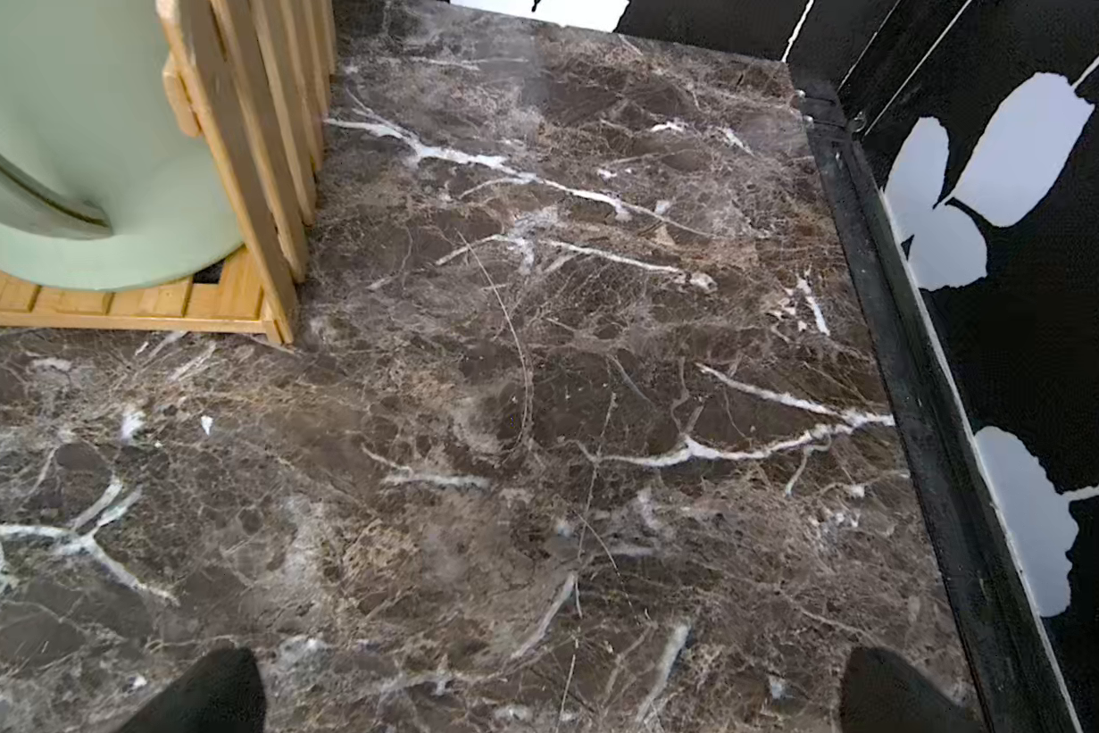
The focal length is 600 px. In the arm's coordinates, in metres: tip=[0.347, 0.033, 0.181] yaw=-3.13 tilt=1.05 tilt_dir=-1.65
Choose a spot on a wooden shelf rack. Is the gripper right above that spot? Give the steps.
Wooden shelf rack: pixel (240, 58)
Going straight down, the gripper lands at: (481, 719)
Gap right in the picture ~ -0.104 m
Gap up in the picture ~ 0.180 m
Picture right, in the arm's axes = (cos(yaw), sin(yaw)) = (cos(-3.13), sin(-3.13)) = (-1.000, -0.012)
Picture up, in the arm's axes = (-sin(yaw), cos(yaw)) = (0.012, -1.000)
Move = gap right * picture right + gap up * picture up = -0.104 * (-1.000, -0.012) + 0.180 * (0.012, -1.000) = (0.106, -0.179) m
Goal = tip + move = (0.347, 0.033) + (0.106, -0.179) = (0.453, -0.146) m
Length of the move = sqrt(0.106**2 + (-0.179)**2) = 0.208 m
Lined up (within 0.02 m)? 0.208 >= 0.02, so no
